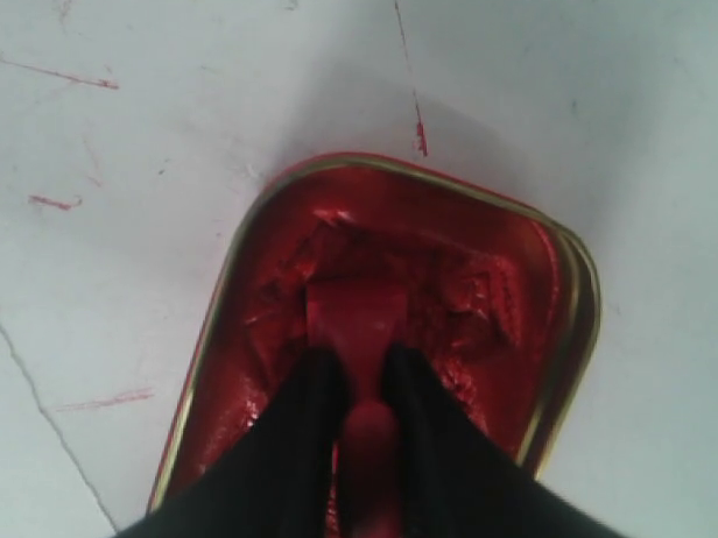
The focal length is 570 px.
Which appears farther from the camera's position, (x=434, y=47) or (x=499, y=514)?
(x=434, y=47)

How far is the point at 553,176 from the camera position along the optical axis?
14.1cm

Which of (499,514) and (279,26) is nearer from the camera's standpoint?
(499,514)

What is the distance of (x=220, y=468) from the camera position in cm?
7.6

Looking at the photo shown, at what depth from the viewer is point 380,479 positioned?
9.9cm

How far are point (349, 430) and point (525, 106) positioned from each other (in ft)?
0.278

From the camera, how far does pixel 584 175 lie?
0.466 ft

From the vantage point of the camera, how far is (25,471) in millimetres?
140

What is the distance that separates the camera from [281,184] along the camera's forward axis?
123 mm

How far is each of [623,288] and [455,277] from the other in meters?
0.051

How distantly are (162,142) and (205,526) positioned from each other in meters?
0.087

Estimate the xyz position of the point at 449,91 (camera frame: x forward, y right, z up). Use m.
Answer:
(0.131, 0.021, 0.041)

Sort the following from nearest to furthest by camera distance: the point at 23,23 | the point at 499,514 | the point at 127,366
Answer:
the point at 499,514
the point at 23,23
the point at 127,366

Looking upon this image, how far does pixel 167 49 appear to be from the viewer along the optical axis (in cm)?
11.9

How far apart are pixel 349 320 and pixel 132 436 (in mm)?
69

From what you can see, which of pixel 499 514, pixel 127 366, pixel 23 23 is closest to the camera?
pixel 499 514

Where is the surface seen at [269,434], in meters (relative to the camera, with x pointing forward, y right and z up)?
(0.084, -0.013, -0.024)

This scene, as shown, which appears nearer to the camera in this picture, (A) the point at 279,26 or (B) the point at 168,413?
(A) the point at 279,26

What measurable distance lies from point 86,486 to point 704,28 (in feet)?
0.608

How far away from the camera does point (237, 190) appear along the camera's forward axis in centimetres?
12.9

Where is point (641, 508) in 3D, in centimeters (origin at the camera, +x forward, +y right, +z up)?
(17.5, 8.3, -7.0)

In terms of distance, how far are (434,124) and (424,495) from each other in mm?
86

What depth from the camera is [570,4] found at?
130 mm
